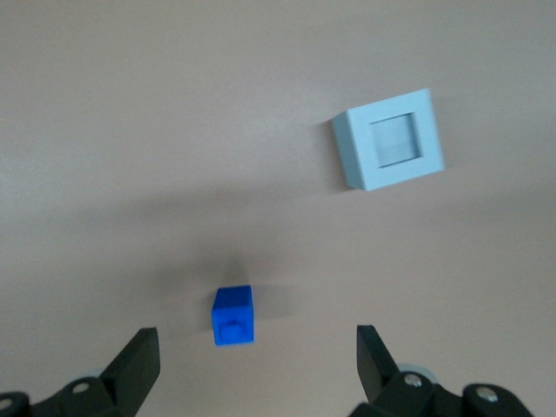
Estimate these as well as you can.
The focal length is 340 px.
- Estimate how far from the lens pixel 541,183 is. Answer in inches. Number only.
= 18.3
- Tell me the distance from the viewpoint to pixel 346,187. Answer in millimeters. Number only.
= 445
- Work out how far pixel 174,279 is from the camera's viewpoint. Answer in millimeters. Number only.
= 447
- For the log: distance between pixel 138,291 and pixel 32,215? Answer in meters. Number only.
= 0.164
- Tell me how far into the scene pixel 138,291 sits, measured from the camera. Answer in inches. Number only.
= 17.5
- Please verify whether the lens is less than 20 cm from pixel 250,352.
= no
